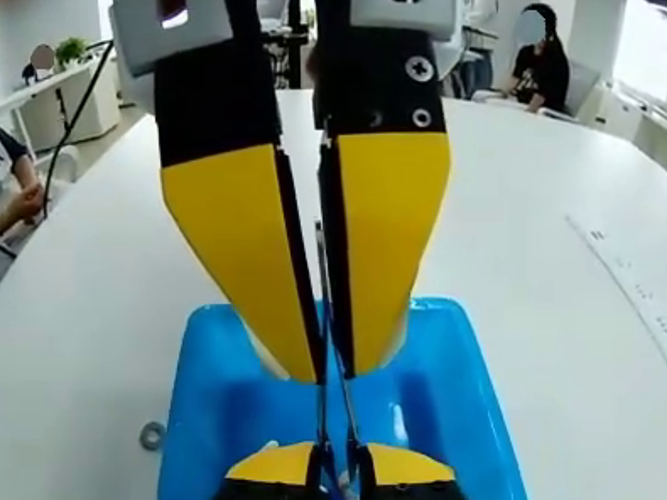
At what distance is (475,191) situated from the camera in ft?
1.149

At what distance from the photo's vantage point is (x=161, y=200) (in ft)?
1.060

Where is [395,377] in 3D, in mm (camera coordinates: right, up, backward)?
(33, -66, -176)

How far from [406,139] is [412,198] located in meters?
0.011

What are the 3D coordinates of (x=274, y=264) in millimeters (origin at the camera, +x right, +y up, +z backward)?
(-11, -3, -64)

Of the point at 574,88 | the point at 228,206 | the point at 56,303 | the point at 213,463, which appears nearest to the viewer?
the point at 228,206

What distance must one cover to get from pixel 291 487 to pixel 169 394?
0.404ft

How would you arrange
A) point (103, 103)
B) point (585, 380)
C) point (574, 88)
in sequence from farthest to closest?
point (103, 103), point (574, 88), point (585, 380)

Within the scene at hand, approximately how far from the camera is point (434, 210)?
65mm

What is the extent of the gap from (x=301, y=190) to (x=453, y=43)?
10.83 inches

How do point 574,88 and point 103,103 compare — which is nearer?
point 574,88

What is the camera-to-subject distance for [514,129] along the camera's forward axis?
55.6 centimetres

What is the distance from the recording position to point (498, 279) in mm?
247

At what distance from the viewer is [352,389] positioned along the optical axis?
172mm

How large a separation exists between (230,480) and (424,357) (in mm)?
119

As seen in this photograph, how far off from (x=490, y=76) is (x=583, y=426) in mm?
2580

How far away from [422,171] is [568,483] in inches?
7.14

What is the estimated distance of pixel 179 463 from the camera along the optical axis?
0.101 meters

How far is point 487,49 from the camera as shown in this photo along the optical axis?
1829mm

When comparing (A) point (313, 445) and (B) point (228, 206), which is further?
(A) point (313, 445)

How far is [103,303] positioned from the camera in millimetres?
215

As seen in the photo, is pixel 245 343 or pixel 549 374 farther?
pixel 549 374

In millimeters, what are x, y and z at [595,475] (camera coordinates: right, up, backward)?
(143, -119, -125)
